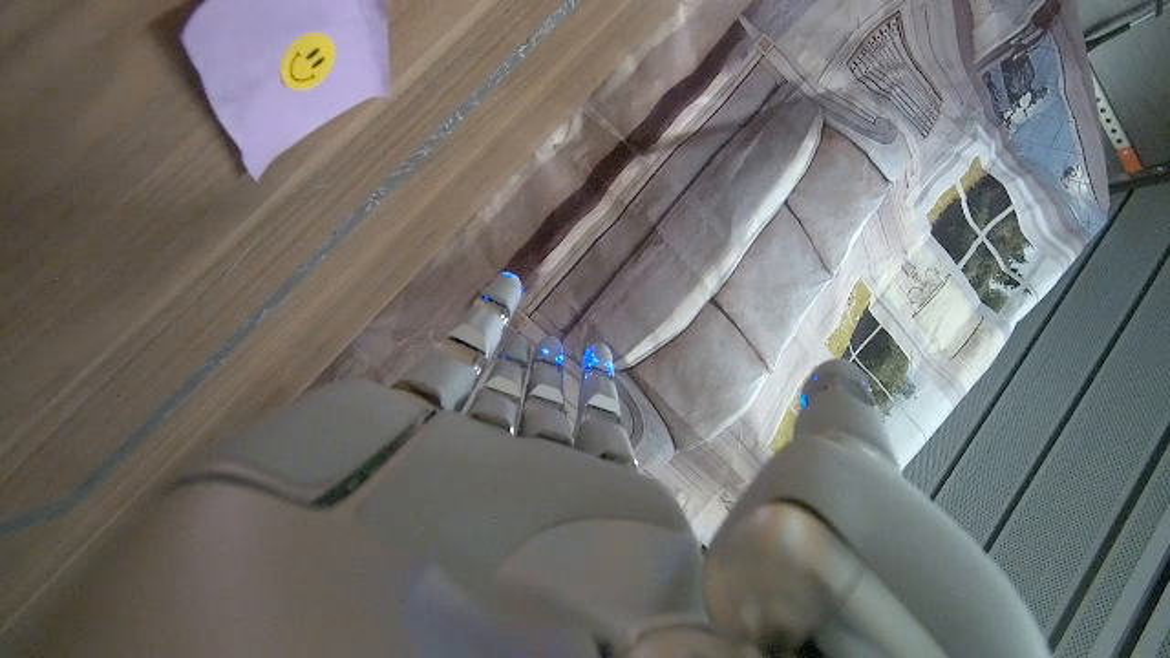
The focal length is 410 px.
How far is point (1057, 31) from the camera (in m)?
0.674
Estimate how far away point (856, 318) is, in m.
0.699
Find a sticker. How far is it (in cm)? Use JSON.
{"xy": [295, 75], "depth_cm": 16.1}
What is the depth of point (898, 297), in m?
0.744
